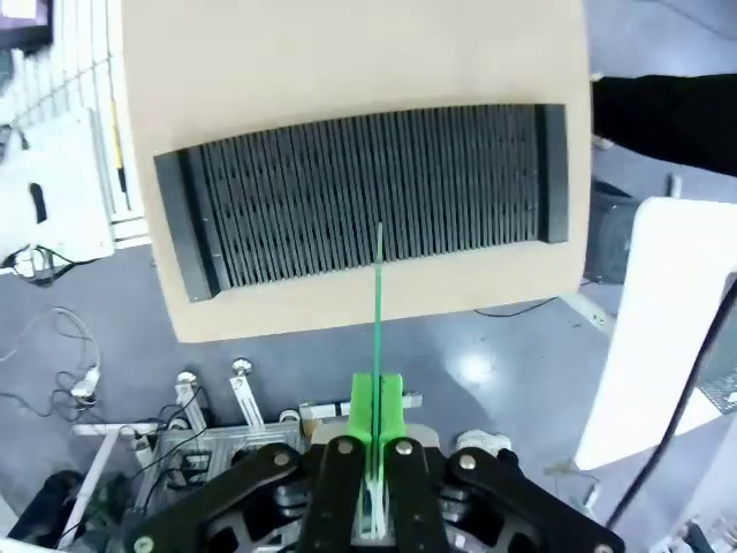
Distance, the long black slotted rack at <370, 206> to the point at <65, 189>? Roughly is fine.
About 46 centimetres, straight-line.
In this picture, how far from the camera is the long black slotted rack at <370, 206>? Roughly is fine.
Maybe 48 centimetres.
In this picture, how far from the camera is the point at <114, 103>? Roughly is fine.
The camera is 51 centimetres from the point at <114, 103>.
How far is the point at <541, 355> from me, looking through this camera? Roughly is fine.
175 centimetres.
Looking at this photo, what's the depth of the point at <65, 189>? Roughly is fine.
49 centimetres.
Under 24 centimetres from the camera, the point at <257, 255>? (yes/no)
No
